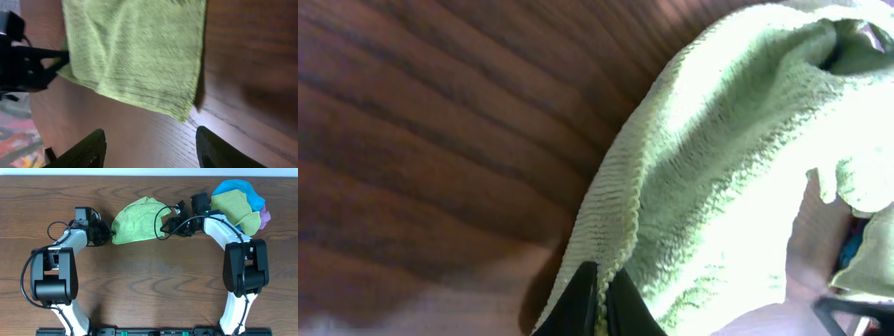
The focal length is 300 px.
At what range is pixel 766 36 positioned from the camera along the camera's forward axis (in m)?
0.14

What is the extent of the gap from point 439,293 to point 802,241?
1.124 feet

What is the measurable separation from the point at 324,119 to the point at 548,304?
0.09 metres

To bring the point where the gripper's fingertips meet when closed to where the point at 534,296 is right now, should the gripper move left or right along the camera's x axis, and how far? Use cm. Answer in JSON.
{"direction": "left", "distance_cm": 2.3}

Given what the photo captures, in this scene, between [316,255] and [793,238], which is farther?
[793,238]

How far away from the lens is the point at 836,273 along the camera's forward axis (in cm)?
42.8

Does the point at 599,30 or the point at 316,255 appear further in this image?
the point at 599,30

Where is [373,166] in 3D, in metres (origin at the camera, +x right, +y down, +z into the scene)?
(-0.053, 0.000, 0.071)

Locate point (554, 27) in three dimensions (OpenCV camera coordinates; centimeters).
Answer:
(-1.3, -4.2, 8.9)

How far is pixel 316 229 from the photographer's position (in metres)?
0.07

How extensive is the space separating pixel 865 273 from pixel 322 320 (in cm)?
57.2

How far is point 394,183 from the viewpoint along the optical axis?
74 mm

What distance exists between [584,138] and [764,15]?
9.8 centimetres

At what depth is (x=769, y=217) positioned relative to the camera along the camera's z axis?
223mm

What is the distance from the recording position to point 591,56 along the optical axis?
0.325ft

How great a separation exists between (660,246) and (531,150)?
6.2 cm

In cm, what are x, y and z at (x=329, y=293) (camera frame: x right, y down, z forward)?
(-6.5, 3.0, 7.2)

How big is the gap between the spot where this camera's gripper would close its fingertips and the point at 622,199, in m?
0.03

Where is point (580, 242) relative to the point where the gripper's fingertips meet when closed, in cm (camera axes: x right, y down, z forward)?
(-0.5, -0.8, 1.0)

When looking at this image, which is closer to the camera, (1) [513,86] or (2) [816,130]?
(1) [513,86]

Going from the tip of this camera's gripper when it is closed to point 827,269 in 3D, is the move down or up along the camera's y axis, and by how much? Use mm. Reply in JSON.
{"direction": "down", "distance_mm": 101}

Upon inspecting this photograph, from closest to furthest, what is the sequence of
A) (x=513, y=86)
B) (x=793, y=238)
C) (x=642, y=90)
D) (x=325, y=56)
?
(x=325, y=56)
(x=513, y=86)
(x=642, y=90)
(x=793, y=238)

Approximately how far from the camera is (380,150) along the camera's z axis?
7.1cm

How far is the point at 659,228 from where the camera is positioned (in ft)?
0.39

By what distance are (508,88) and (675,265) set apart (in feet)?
0.29

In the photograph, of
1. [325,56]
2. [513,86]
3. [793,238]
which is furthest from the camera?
[793,238]

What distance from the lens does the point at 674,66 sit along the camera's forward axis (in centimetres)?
11.6
